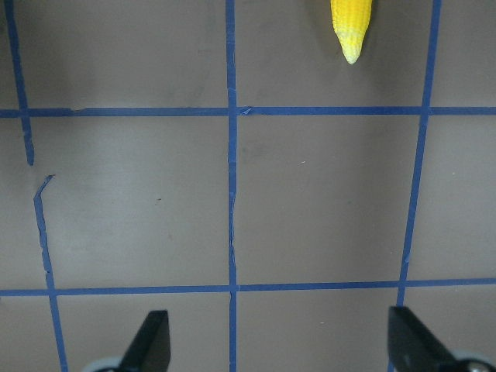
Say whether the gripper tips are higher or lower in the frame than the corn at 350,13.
lower
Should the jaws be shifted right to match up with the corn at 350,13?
yes
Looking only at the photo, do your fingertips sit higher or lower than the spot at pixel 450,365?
higher
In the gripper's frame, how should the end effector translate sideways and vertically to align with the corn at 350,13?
right 0.089 m; up 0.213 m
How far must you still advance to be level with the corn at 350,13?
0.231 m
